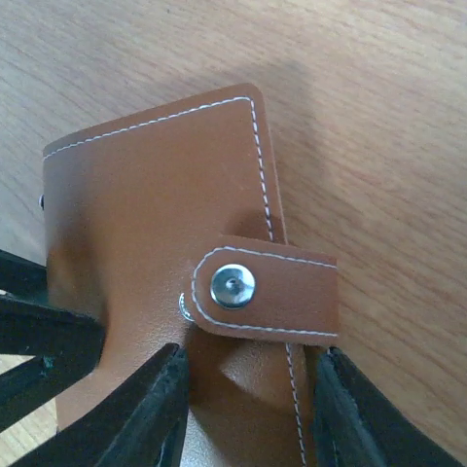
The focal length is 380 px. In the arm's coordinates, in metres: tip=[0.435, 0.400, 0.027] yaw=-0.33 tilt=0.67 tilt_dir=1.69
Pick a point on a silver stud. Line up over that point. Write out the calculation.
Silver stud: pixel (233, 287)
Spot straight below the gripper: (256, 361)
Gap right in the image ~ 0.000 m
Gap up in the image ~ 0.019 m
Image right, in the arm's axes = (cos(yaw), sin(yaw)) = (cos(-0.33), sin(-0.33)) = (0.946, -0.324)
Image up, in the arm's axes = (-sin(yaw), cos(yaw)) = (0.324, 0.946)
Move = gap right * image right + gap up * image up = 0.000 * (0.946, -0.324) + 0.019 * (0.324, 0.946) = (0.006, 0.018) m
New position = tip + move = (0.435, 0.400) + (0.006, 0.018) = (0.441, 0.418) m
Distance to move = sqrt(0.006**2 + 0.018**2) = 0.019 m
Lined up before the move (within 0.02 m)? 0.019 < 0.02, so yes
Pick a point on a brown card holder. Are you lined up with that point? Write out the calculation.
Brown card holder: pixel (163, 194)
Spot straight below the gripper: (256, 361)
Gap right in the image ~ -0.026 m
Gap up in the image ~ 0.044 m
Image right, in the arm's axes = (cos(yaw), sin(yaw)) = (cos(-0.33), sin(-0.33)) = (0.946, -0.324)
Image up, in the arm's axes = (-sin(yaw), cos(yaw)) = (0.324, 0.946)
Move = gap right * image right + gap up * image up = -0.026 * (0.946, -0.324) + 0.044 * (0.324, 0.946) = (-0.010, 0.050) m
New position = tip + move = (0.435, 0.400) + (-0.010, 0.050) = (0.425, 0.450) m
Distance to move = sqrt((-0.010)**2 + 0.050**2) = 0.051 m
Lined up (within 0.02 m)? 0.051 >= 0.02, so no
